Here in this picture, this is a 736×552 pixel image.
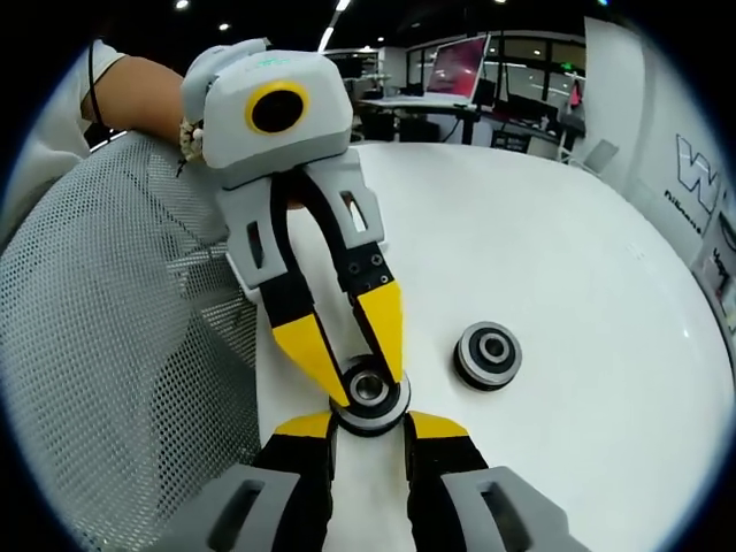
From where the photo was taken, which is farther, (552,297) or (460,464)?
(552,297)

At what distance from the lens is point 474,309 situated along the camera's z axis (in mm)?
172

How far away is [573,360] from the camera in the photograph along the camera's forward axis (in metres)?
0.136

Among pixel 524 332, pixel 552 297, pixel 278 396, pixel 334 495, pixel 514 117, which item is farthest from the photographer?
pixel 514 117

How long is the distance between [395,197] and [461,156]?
283 mm

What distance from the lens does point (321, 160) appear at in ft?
0.340

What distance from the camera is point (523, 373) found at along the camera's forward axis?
135mm

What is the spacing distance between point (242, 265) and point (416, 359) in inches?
4.46

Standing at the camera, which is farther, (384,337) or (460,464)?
(384,337)

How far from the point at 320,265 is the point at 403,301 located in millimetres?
80

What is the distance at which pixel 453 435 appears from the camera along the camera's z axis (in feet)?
0.265

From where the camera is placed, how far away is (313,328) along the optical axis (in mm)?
103

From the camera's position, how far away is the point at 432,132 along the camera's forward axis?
1917mm

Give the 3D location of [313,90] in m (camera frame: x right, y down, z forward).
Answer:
(-0.023, -0.079, 0.068)

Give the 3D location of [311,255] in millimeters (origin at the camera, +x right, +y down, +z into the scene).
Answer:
(-55, -35, 217)

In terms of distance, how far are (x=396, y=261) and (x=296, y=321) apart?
4.91 inches

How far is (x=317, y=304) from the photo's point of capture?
0.179m

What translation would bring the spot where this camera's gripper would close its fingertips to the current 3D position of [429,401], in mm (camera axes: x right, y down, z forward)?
(29, 0, 3)

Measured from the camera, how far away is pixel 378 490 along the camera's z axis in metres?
0.095

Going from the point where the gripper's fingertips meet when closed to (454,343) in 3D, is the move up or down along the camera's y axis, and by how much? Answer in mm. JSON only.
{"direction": "up", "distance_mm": 29}

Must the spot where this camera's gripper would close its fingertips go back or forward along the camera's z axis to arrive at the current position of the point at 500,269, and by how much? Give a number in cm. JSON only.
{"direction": "forward", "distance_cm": 7.6}

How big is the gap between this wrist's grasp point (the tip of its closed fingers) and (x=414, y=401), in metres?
0.021

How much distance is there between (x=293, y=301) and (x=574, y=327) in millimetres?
217

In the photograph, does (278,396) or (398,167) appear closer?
(278,396)

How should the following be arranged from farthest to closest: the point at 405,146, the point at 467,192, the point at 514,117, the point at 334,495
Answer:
the point at 514,117 → the point at 405,146 → the point at 467,192 → the point at 334,495

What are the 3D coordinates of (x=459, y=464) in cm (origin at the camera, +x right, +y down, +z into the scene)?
(2.9, 5.6, 6.3)

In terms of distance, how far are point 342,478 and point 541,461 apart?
0.385 feet
